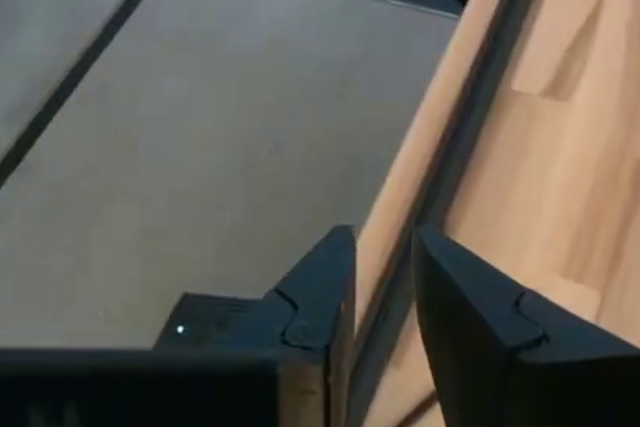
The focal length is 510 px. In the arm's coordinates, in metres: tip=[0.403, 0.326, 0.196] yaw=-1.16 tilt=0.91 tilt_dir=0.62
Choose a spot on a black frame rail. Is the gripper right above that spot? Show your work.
Black frame rail: at (387, 312)
Where the gripper would land: (454, 377)
Offset right in the picture ≈ -0.033 m
Offset up in the picture ≈ 0.034 m
Picture right, in the arm's axes = (cos(yaw), sin(yaw)) = (cos(-1.16), sin(-1.16)) = (0.399, -0.917)
Picture up, in the arm's axes = (-sin(yaw), cos(yaw)) = (0.917, 0.399)
Move = offset right × picture right + offset up × picture up = -0.033 × (0.399, -0.917) + 0.034 × (0.917, 0.399) = (0.018, 0.044) m
Goal = tip + move = (0.403, 0.326) + (0.018, 0.044) = (0.421, 0.370) m
Distance to move = √(0.018² + 0.044²) = 0.048 m
Lined up (within 0.02 m)? 0.048 ≥ 0.02, so no
